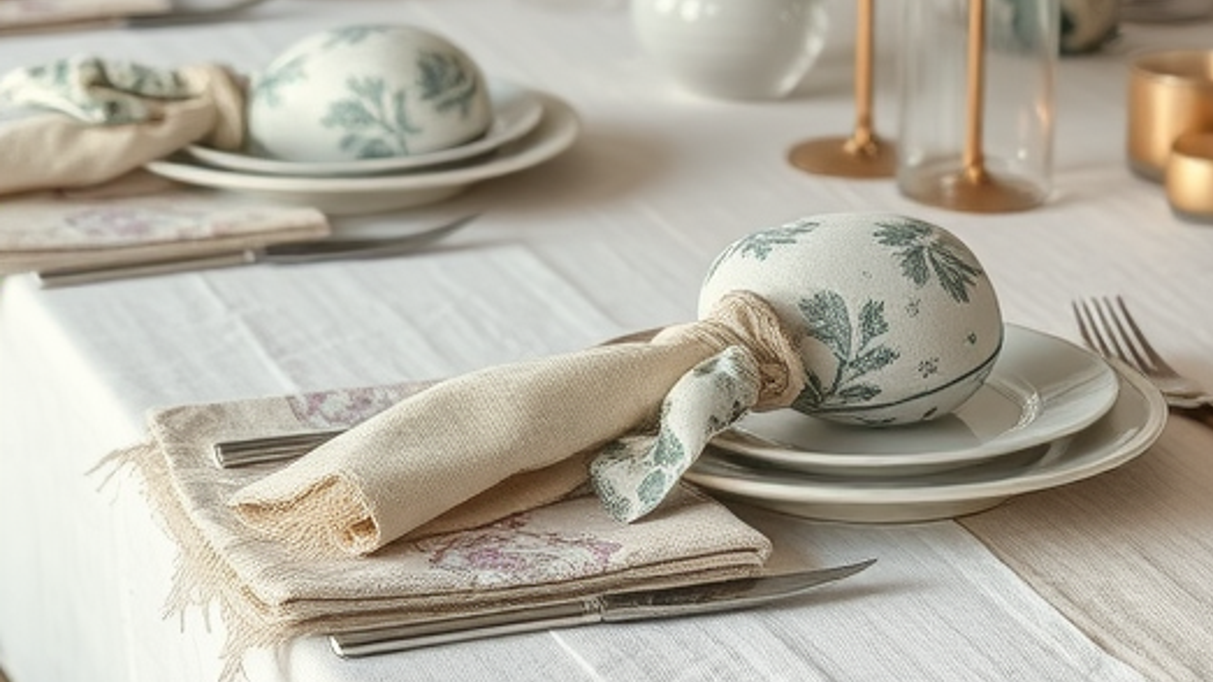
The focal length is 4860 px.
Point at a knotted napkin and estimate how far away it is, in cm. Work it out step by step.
Pixel: (534, 437)
Endpoints: (244, 520), (794, 356)
Size in pixels = √((794 - 244)² + (520 - 356)²) = 574 px
Actual size ≈ 22.3 cm
Depth = focal length × actual size / size in pixels = 4860 × 22.3 / 574 = 188.8 cm
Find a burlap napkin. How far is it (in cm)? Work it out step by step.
Pixel: (413, 564)
Endpoints: (163, 520), (761, 564)
Size in pixels = √((761 - 163)² + (564 - 520)²) = 600 px
Actual size ≈ 22.7 cm
Depth = focal length × actual size / size in pixels = 4860 × 22.7 / 600 = 183.9 cm
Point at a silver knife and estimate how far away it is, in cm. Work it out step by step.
Pixel: (592, 608)
Endpoints: (330, 643), (873, 562)
Size in pixels = √((873 - 330)² + (643 - 562)²) = 549 px
Actual size ≈ 20.5 cm
Depth = focal length × actual size / size in pixels = 4860 × 20.5 / 549 = 181.5 cm
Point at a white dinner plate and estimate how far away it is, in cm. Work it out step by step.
Pixel: (945, 490)
Endpoints: (701, 485), (1163, 427)
Size in pixels = √((1163 - 701)² + (485 - 427)²) = 466 px
Actual size ≈ 18.2 cm
Depth = focal length × actual size / size in pixels = 4860 × 18.2 / 466 = 189.8 cm
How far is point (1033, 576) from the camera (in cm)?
186.3
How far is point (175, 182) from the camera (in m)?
2.358
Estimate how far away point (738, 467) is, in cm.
191.9
